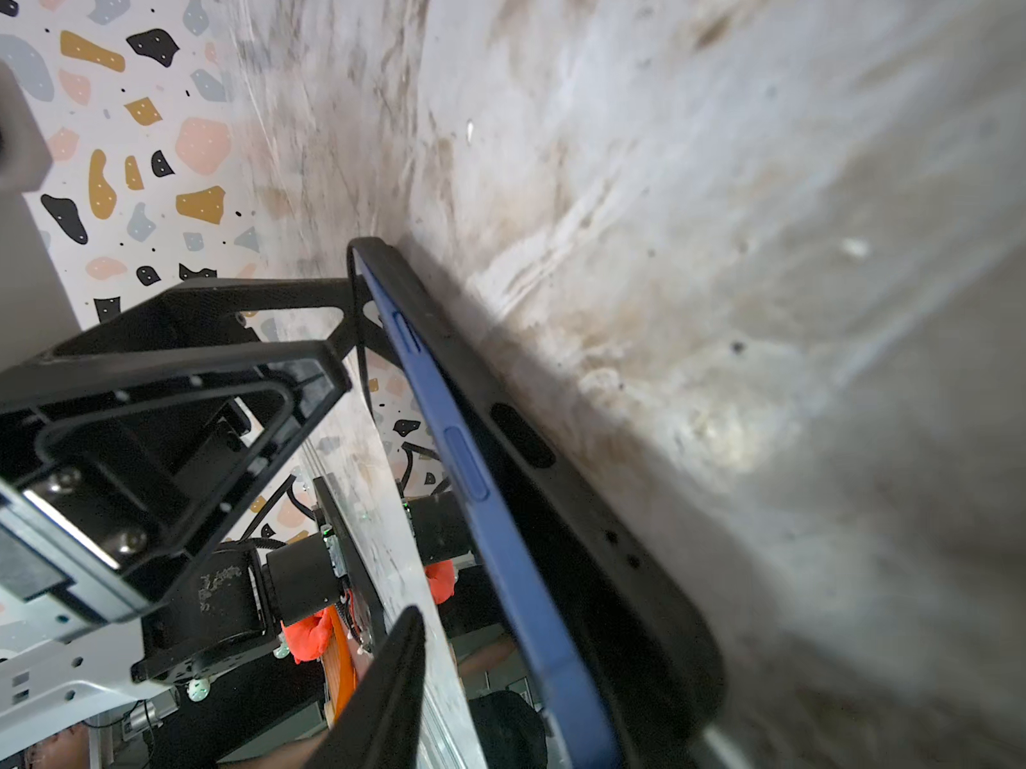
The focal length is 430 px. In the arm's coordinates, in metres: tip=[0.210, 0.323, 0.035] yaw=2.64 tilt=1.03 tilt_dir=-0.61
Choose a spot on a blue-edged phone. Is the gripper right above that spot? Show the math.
Blue-edged phone: at (556, 666)
Going straight down, the gripper lands at: (562, 589)
Error right in the picture: about 0.027 m
Error up in the picture: about 0.025 m (measured parallel to the ground, though from here the point appears below the landing spot)
Picture right, in the arm's axes = (cos(yaw), sin(yaw)) = (cos(2.64), sin(2.64)) = (-0.877, 0.481)
Picture up, in the arm's axes = (-sin(yaw), cos(yaw)) = (-0.481, -0.877)
Move = error right * picture right + error up * picture up = 0.027 * (-0.877, 0.481) + 0.025 * (-0.481, -0.877) = (-0.036, -0.009) m
Goal = tip + move = (0.210, 0.323) + (-0.036, -0.009) = (0.174, 0.314) m
Length of the move = sqrt((-0.036)^2 + (-0.009)^2) = 0.037 m
Lined up (within 0.02 m)? 0.037 >= 0.02, so no
